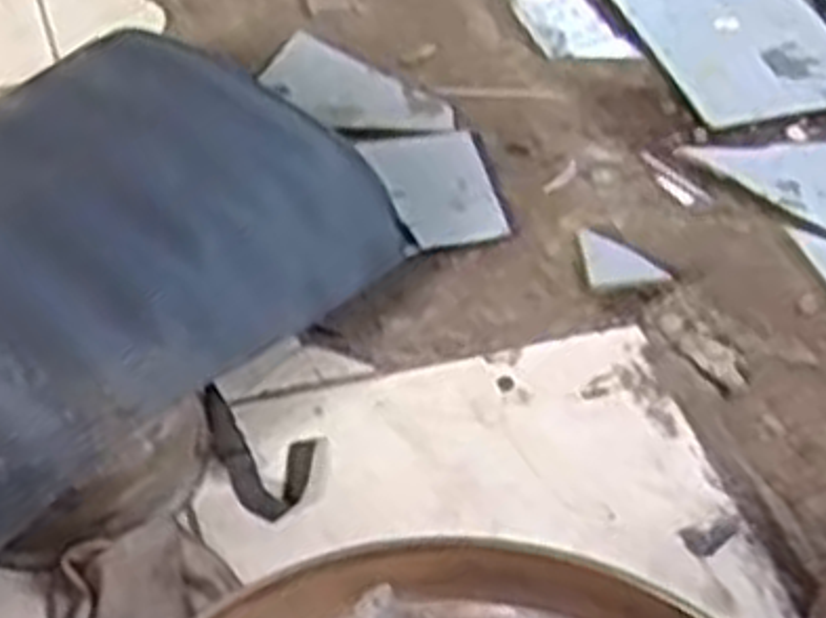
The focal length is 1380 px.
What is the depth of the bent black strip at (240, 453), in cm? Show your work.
Edge pixels: (201, 405), (314, 467)
True span ≈ 9.5 cm
Span in pixels = sqrt((314 - 201)^2 + (467 - 405)^2) = 129 px
Depth = focal length * true span / span in pixels = 1380 * 9.5 / 129 = 101.6 cm
